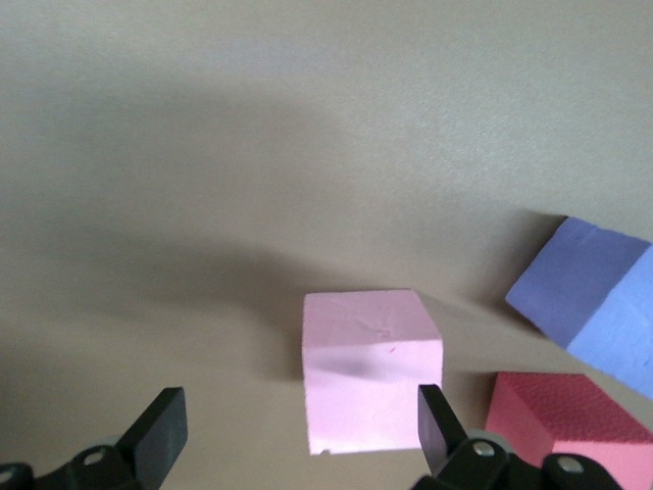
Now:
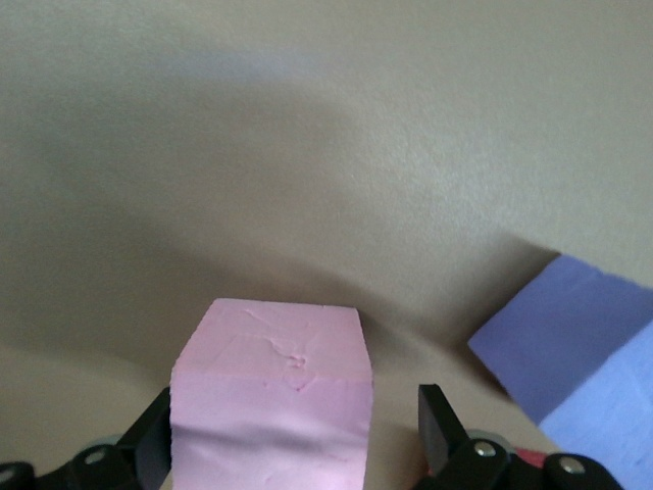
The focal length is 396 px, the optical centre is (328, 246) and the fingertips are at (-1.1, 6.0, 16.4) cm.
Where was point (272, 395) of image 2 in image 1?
[373, 356]
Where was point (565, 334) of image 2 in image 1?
[577, 280]
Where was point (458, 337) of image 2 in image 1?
[497, 295]
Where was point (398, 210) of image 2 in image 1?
[433, 209]
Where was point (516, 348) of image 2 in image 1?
[542, 296]
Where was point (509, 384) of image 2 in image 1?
[541, 324]
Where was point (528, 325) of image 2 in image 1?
[549, 277]
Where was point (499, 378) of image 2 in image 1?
[533, 321]
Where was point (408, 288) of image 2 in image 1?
[451, 265]
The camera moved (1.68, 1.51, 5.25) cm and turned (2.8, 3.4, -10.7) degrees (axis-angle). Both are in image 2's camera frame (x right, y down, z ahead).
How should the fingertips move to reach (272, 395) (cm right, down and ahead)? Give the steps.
Same point in image 1: (373, 356)
Lens distortion: small
Corrected for the turn = (373, 356) rotated by (-2.8, -3.4, 10.7) degrees = (327, 381)
Shift in x = 327 - 272 = 55 px
Pixels from centre = 327 - 328 = -1 px
Depth = (focal length * move right - pixels from centre * move ahead) / shift = (396 * 1.68 - (-1) * 5.25) / 55 = (665.28 - (-5.25)) / 55 = 670.53 / 55 = 12.2 cm
Right of the camera = (x - centre x) * depth / focal length = (272 - 328) * 12.2 / 396 = -1.7 cm
Down from the camera = (y - centre y) * depth / focal length = (395 - 246) * 12.2 / 396 = 4.6 cm
From the fingertips = (right, down, depth) - fingertips = (-1.7, 4.6, 12.2) - (-1.1, 6.0, 16.4) = (-0.6, -1.4, -4.2) cm
Is that point where the fingertips would close? no
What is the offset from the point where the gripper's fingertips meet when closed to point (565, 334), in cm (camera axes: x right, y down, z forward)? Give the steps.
Same point in image 1: (577, 280)
Lens distortion: small
Corrected for the turn = (577, 280) rotated by (-2.8, -3.4, 10.7) degrees = (535, 340)
Shift in x = 535 - 565 = -30 px
Pixels from centre = 535 - 328 = 207 px
Depth = (focal length * move right - pixels from centre * move ahead) / shift = (396 * 1.68 - 207 * 5.25) / (-30) = (665.28 - 1086.75) / (-30) = -421.47 / (-30) = 14.0 cm
Right of the camera = (x - centre x) * depth / focal length = (565 - 328) * 14.0 / 396 = 8.4 cm
Down from the camera = (y - centre y) * depth / focal length = (334 - 246) * 14.0 / 396 = 3.1 cm
From the fingertips = (right, down, depth) - fingertips = (8.4, 3.1, 14.0) - (-1.1, 6.0, 16.4) = (9.5, -2.9, -2.4) cm
Is that point where the fingertips would close? no
